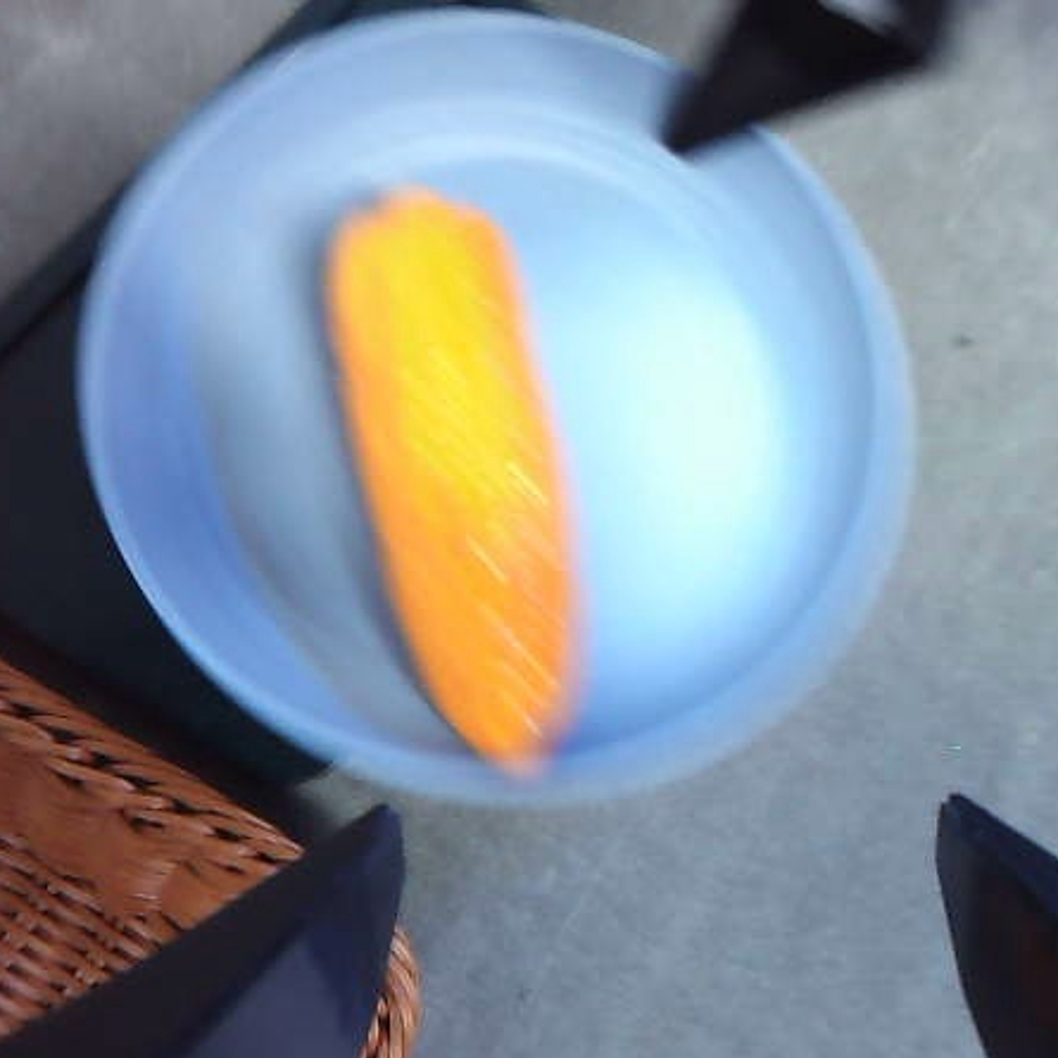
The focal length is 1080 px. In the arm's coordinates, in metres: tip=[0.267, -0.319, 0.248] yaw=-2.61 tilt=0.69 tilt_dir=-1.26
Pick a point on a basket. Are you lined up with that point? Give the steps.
Basket: at (15, 880)
Where the gripper would land, going straight down: (552, 885)
Offset right in the image ≈ -0.146 m
Offset up in the image ≈ 0.001 m
Image right, in the arm's axes = (cos(yaw), sin(yaw)) = (cos(-2.61), sin(-2.61)) = (-0.862, -0.507)
Image up, in the arm's axes = (-sin(yaw), cos(yaw)) = (0.507, -0.862)
Move = offset right * image right + offset up * image up = -0.146 * (-0.862, -0.507) + 0.001 * (0.507, -0.862) = (0.126, 0.073) m
New position = tip + move = (0.267, -0.319) + (0.126, 0.073) = (0.393, -0.246) m
Length of the move = sqrt(0.126^2 + 0.073^2) = 0.146 m
Lined up (within 0.02 m)? 0.146 >= 0.02, so no
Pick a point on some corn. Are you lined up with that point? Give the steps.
Corn: at (452, 500)
Where the gripper would land, going straight down: (552, 885)
Offset right in the image ≈ -0.033 m
Offset up in the image ≈ 0.080 m
Image right, in the arm's axes = (cos(yaw), sin(yaw)) = (cos(-2.61), sin(-2.61)) = (-0.862, -0.507)
Image up, in the arm's axes = (-sin(yaw), cos(yaw)) = (0.507, -0.862)
Move = offset right * image right + offset up * image up = -0.033 * (-0.862, -0.507) + 0.080 * (0.507, -0.862) = (0.069, -0.052) m
New position = tip + move = (0.267, -0.319) + (0.069, -0.052) = (0.336, -0.371) m
Length of the move = sqrt(0.069^2 + (-0.052)^2) = 0.086 m
Lined up (within 0.02 m)? 0.086 >= 0.02, so no
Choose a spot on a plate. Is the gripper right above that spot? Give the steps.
Plate: at (800, 426)
Where the gripper would land, going straight down: (552, 885)
Offset right in the image ≈ 0.065 m
Offset up in the image ≈ 0.128 m
Image right, in the arm's axes = (cos(yaw), sin(yaw)) = (cos(-2.61), sin(-2.61)) = (-0.862, -0.507)
Image up, in the arm's axes = (-sin(yaw), cos(yaw)) = (0.507, -0.862)
Move = offset right * image right + offset up * image up = 0.065 * (-0.862, -0.507) + 0.128 * (0.507, -0.862) = (0.009, -0.143) m
New position = tip + move = (0.267, -0.319) + (0.009, -0.143) = (0.276, -0.462) m
Length of the move = sqrt(0.009^2 + (-0.143)^2) = 0.143 m
Lined up (within 0.02 m)? 0.143 >= 0.02, so no
